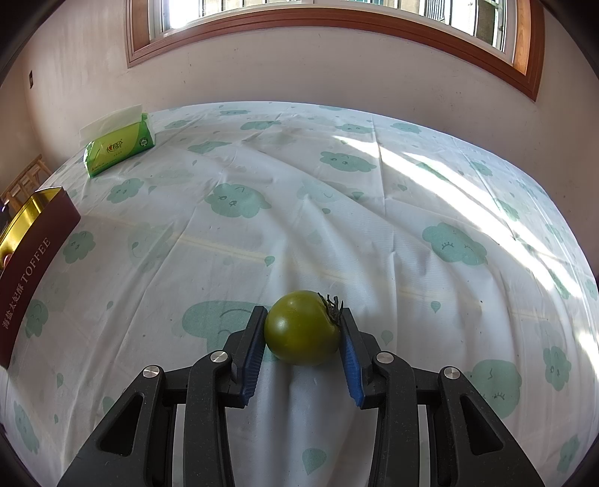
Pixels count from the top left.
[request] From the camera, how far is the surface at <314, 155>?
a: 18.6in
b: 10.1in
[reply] b
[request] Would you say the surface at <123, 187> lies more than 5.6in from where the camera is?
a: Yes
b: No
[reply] a
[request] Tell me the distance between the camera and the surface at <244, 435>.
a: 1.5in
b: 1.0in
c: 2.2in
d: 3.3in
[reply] d
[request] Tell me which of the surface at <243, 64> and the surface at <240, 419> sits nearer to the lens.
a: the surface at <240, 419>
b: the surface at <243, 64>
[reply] a
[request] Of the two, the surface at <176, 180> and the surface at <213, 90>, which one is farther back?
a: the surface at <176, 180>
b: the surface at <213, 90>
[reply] b
